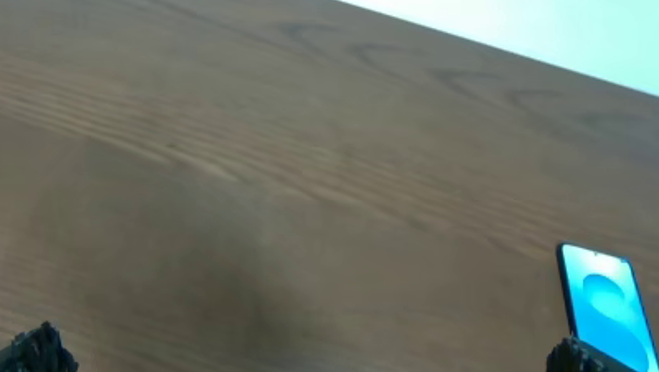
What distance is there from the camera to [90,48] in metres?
0.53

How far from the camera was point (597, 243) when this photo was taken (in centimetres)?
55.0

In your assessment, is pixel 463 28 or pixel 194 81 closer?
pixel 194 81

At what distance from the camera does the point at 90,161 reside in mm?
446

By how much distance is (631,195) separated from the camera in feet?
2.02

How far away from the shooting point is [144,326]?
373 millimetres

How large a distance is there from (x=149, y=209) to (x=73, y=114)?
0.12 m

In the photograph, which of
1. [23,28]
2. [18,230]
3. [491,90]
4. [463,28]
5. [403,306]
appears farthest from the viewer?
[463,28]

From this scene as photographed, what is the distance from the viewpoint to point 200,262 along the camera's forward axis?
41.6 cm

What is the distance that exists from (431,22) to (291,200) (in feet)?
1.23

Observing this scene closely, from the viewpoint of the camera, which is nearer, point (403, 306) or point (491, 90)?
point (403, 306)

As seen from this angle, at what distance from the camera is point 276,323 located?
0.40 meters

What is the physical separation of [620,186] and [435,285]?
0.982 ft

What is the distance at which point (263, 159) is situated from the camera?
499 mm

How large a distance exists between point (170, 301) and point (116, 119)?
189 mm

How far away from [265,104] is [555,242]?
0.32 m

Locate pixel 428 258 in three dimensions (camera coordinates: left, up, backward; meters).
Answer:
(-0.087, -0.064, -0.480)

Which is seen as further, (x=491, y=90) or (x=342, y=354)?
(x=491, y=90)

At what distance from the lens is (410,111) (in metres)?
0.60

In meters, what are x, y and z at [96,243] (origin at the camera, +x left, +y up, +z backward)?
(0.178, -0.044, -0.402)

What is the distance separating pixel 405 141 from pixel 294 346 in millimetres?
262

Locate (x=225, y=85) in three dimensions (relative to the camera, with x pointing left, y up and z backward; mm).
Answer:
(108, 104, -549)

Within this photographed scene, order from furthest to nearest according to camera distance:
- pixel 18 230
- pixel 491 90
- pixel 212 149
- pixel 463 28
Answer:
pixel 463 28 → pixel 491 90 → pixel 212 149 → pixel 18 230
